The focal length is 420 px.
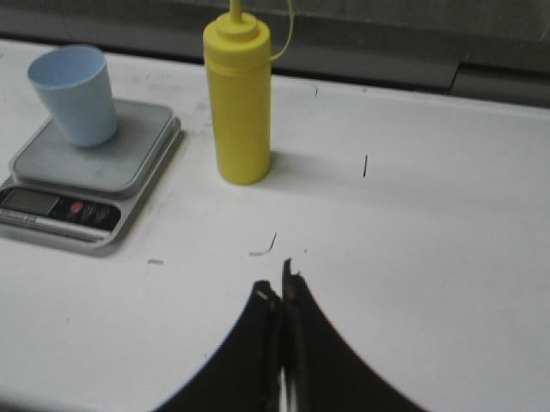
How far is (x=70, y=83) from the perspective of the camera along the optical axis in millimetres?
461

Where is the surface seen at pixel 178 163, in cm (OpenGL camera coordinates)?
(-11.4, 3.9, -51.2)

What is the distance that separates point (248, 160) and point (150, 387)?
24.0 centimetres

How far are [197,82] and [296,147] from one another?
0.198m

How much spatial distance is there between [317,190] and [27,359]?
1.049 feet

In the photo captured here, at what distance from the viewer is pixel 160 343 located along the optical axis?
36.1 cm

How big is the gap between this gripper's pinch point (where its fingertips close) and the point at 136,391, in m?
0.272

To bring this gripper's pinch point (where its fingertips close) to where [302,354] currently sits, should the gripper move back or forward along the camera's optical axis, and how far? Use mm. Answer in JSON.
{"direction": "back", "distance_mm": 40}

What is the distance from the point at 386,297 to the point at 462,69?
0.361 meters

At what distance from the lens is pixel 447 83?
1.973ft

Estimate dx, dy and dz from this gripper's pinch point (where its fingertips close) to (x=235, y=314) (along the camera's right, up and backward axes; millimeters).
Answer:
(-36, -74, -263)

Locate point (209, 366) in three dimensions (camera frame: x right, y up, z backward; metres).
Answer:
(-0.011, -0.029, -0.073)

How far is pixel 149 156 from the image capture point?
467 mm

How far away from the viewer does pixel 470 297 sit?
39.0 cm

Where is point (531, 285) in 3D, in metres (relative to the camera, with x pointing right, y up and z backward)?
(0.242, -0.083, -0.398)

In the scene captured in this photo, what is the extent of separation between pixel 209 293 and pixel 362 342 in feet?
0.469

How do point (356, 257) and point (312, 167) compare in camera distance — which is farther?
point (312, 167)

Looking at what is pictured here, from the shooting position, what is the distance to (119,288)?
1.300 ft

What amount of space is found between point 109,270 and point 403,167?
1.135 feet

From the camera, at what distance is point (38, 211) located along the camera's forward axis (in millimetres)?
432

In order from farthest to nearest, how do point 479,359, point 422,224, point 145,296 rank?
point 422,224, point 145,296, point 479,359

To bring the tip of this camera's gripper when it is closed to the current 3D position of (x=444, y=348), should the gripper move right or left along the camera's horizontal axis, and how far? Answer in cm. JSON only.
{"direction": "right", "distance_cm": 14.1}

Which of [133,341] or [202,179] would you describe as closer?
[133,341]

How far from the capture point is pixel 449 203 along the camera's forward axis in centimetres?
47.0

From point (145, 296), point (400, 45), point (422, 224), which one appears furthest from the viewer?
point (400, 45)

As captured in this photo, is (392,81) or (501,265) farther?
(392,81)

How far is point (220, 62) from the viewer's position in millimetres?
377
